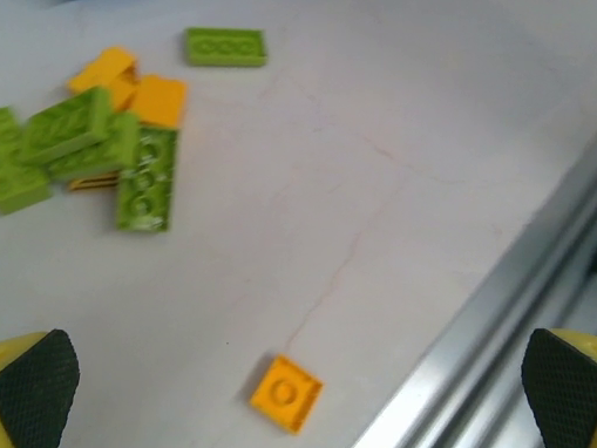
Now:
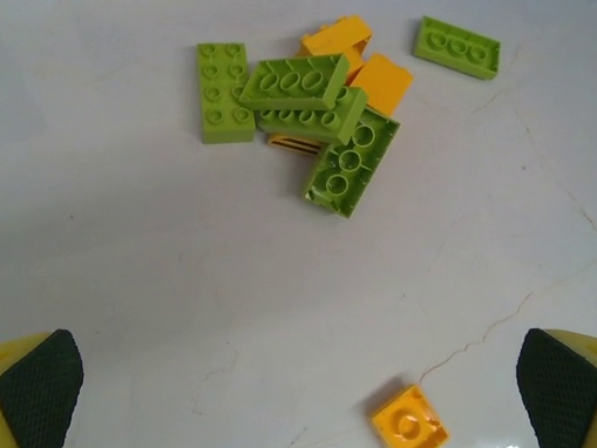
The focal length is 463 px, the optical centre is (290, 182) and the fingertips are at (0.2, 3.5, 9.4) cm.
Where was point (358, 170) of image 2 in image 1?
[159, 185]
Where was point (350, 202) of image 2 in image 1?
[162, 216]
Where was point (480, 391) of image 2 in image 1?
[341, 334]
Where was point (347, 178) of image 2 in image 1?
[152, 196]
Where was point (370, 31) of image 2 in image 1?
[132, 56]
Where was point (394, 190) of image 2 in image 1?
[208, 190]
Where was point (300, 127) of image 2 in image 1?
[87, 165]
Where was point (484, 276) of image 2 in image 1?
[315, 234]
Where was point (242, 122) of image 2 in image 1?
[30, 181]
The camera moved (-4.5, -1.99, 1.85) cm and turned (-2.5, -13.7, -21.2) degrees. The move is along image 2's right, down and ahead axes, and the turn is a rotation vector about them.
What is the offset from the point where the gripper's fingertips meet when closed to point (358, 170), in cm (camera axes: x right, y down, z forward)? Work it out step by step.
In image 1: (159, 185)
Lens distortion: small
Corrected for the turn = (159, 185) rotated by (2.5, 13.7, 21.2) degrees = (282, 139)
Shift in x = 282 − 358 = -76 px
Pixels from centre = 282 − 290 = -8 px
Depth = (focal length × move right − pixels from centre × move ahead) ÷ shift = (463 × (-4.5) − (-8) × 1.85) ÷ (-76) = (-2083.5 − (-14.8)) ÷ (-76) = -2068.7 ÷ (-76) = 27.2 cm
Right of the camera = (x − centre x) × depth ÷ focal length = (358 − 290) × 27.2 ÷ 463 = 4.0 cm
Down from the camera = (y − centre y) × depth ÷ focal length = (170 − 182) × 27.2 ÷ 463 = -0.7 cm
From the fingertips = (right, down, depth) − fingertips = (4.0, -0.7, 27.2) − (0.2, 3.5, 9.4) = (3.8, -4.2, 17.8) cm
Between the fingers? no
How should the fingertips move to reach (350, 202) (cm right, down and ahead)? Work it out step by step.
In image 1: (162, 216)
Lens distortion: small
Corrected for the turn = (162, 216) rotated by (2.5, 13.7, 21.2) degrees = (274, 168)
Shift in x = 274 − 350 = -76 px
Pixels from centre = 274 − 290 = -16 px
Depth = (focal length × move right − pixels from centre × move ahead) ÷ shift = (463 × (-4.5) − (-16) × 1.85) ÷ (-76) = (-2083.5 − (-29.6)) ÷ (-76) = -2053.9 ÷ (-76) = 27.0 cm
Right of the camera = (x − centre x) × depth ÷ focal length = (350 − 290) × 27.0 ÷ 463 = 3.5 cm
Down from the camera = (y − centre y) × depth ÷ focal length = (202 − 182) × 27.0 ÷ 463 = 1.2 cm
From the fingertips = (right, down, depth) − fingertips = (3.5, 1.2, 27.0) − (0.2, 3.5, 9.4) = (3.3, -2.3, 17.6) cm
Between the fingers? no
